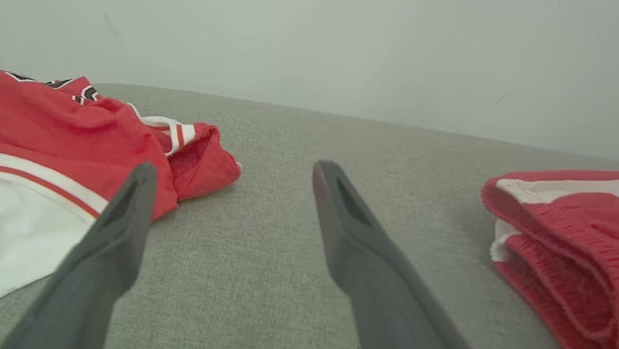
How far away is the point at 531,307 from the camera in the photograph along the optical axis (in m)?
0.250

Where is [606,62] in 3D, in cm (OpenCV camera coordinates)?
(38.7, -14.9, 58.0)

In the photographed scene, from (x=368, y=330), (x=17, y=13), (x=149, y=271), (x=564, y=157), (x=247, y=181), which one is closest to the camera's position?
(x=368, y=330)

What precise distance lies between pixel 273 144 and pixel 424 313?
0.283 m

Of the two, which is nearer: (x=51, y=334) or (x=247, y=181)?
(x=51, y=334)

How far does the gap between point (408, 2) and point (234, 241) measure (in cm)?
42.4

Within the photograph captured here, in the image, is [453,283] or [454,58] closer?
[453,283]

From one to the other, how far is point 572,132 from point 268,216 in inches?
21.68

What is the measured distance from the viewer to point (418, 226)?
0.286 metres

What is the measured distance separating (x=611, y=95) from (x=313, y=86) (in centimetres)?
40.2

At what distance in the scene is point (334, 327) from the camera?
0.213 m

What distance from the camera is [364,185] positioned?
0.314 meters

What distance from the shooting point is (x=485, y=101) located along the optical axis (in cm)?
60.5

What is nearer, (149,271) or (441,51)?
(149,271)

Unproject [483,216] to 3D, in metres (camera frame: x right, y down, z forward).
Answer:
(0.120, 0.028, 0.310)

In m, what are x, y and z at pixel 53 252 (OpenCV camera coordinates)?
(-0.144, 0.046, 0.207)

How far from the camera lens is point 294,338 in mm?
204

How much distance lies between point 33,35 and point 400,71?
1.807 feet

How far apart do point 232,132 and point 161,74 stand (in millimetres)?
287

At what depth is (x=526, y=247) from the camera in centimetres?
25.1

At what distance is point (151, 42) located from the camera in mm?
537

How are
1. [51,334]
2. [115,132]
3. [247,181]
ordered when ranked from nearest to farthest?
[51,334]
[115,132]
[247,181]

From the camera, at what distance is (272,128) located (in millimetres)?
372
